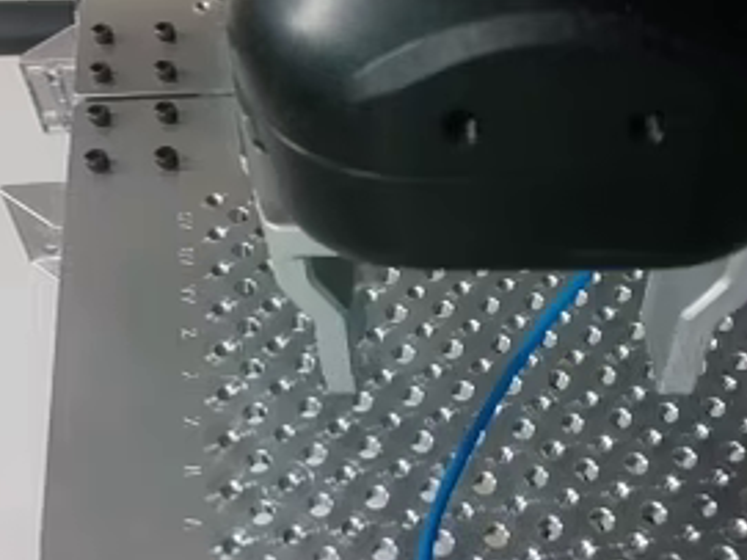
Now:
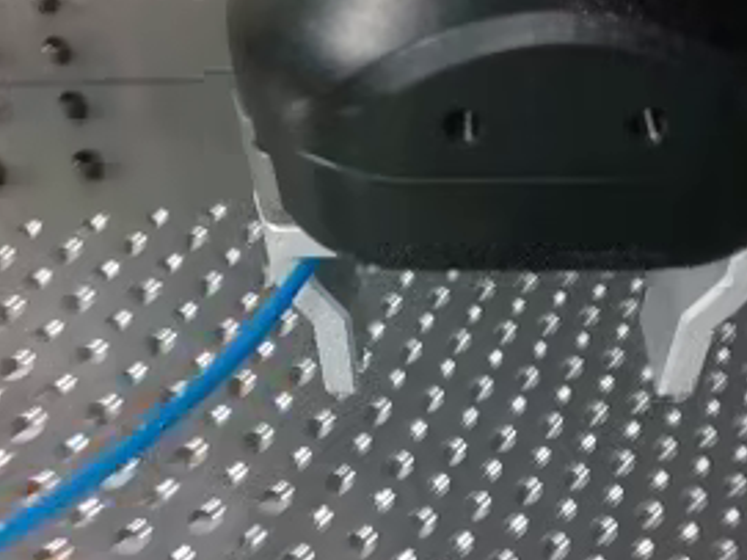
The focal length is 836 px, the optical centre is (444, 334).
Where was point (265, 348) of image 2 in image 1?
out of view
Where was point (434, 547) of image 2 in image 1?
out of view
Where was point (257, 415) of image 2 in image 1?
out of view
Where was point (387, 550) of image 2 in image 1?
out of view
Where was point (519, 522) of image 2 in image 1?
out of view
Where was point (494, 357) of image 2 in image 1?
out of view
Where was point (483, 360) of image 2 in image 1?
out of view
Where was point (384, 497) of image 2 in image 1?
out of view
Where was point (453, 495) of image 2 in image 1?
out of view
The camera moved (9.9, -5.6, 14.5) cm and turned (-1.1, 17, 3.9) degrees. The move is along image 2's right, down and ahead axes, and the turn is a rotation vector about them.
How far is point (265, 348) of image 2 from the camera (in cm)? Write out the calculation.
In image 1: out of view, so can't triangulate
Depth by eye ~ 27.4 cm
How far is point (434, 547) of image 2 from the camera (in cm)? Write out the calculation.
In image 1: out of view, so can't triangulate
Depth by eye ~ 25.4 cm
